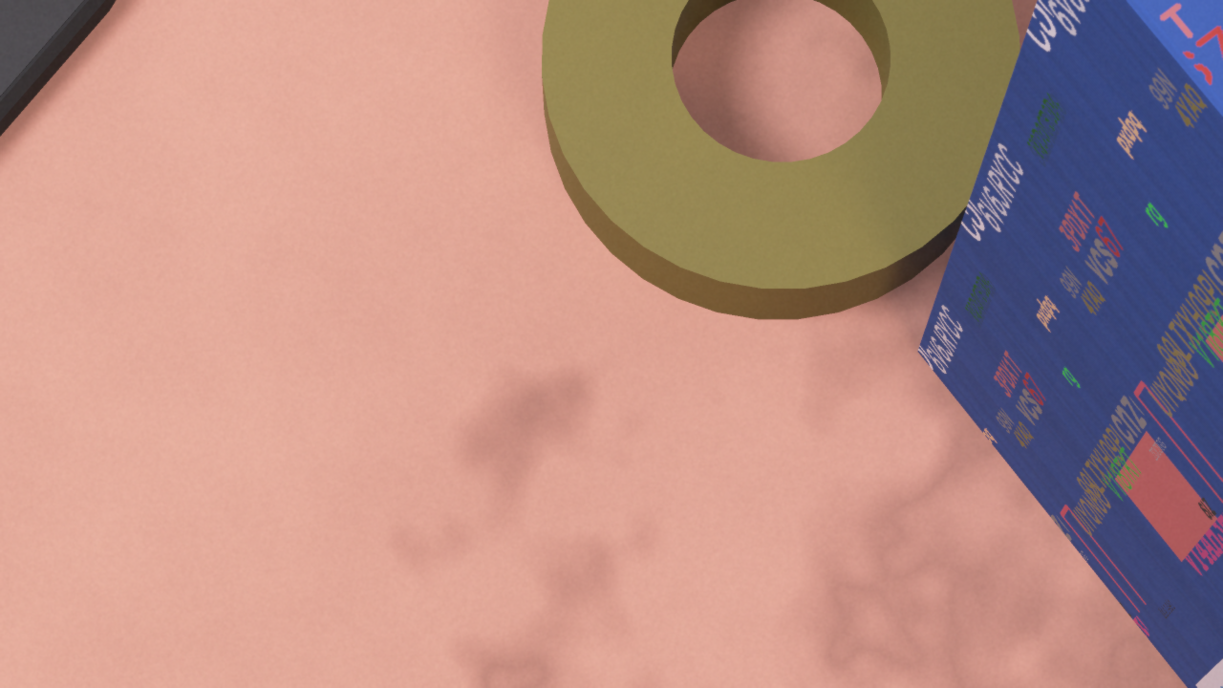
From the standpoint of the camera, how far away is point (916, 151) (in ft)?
1.837

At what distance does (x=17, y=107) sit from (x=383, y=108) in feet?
0.179

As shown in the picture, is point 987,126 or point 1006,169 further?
point 987,126

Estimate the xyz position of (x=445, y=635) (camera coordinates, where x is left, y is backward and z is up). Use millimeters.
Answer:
(24, -563, -43)

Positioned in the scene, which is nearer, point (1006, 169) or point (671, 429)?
point (1006, 169)

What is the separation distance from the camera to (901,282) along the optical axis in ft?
1.880

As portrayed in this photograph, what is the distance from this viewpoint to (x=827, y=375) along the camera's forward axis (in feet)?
1.876

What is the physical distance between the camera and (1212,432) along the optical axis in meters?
0.460

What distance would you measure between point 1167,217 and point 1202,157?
0.97 inches

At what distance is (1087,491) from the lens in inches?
21.08

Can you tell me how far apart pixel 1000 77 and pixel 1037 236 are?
9.4 cm

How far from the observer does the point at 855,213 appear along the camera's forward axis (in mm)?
558

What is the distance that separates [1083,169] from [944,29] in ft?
0.428

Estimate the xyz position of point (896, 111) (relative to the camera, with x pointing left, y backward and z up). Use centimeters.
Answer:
(-4.1, -56.1, 3.4)

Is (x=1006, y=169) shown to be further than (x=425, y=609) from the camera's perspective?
No

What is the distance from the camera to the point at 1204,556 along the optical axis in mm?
502

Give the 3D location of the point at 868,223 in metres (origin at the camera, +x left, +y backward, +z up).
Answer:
(-0.037, -0.557, 0.017)

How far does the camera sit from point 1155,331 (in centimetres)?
45.3

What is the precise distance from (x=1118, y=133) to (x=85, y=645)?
0.682 ft

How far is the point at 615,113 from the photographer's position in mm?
561
